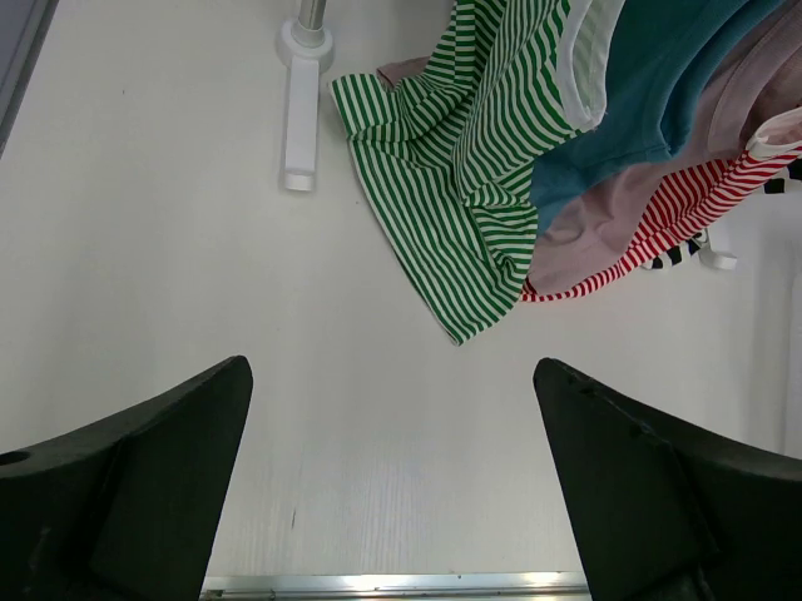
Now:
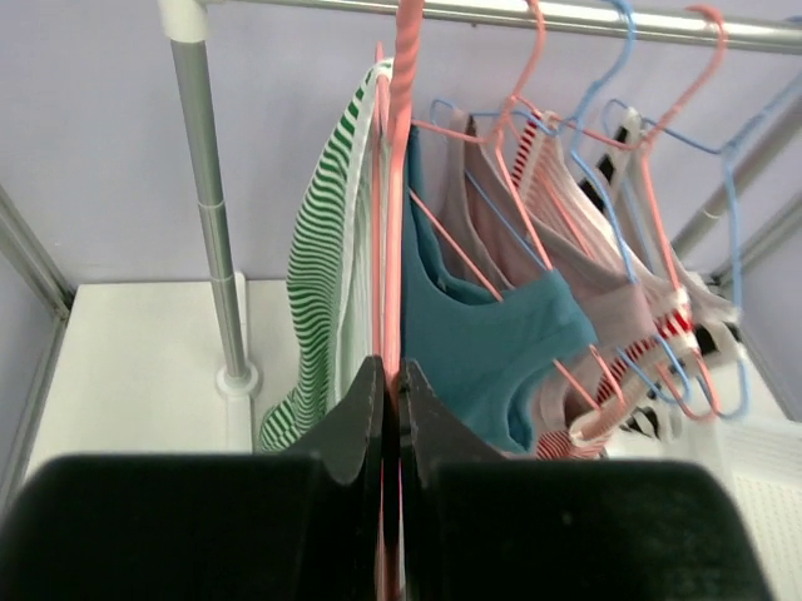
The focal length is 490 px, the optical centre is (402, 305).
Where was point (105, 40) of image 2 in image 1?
out of view
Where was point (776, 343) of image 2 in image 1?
out of view
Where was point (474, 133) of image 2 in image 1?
out of view
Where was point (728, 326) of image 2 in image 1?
out of view
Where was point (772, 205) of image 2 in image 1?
out of view
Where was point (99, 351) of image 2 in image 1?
out of view
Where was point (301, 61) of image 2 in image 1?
out of view
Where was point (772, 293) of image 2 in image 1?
out of view
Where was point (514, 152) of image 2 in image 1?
out of view
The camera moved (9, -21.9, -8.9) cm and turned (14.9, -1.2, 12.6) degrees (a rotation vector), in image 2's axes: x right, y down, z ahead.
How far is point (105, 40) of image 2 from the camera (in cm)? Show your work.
Match in image 1: out of view, so can't triangulate
Estimated depth: about 46.0 cm
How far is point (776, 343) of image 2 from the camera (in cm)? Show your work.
Match in image 1: out of view, so can't triangulate
Estimated depth: about 89.0 cm
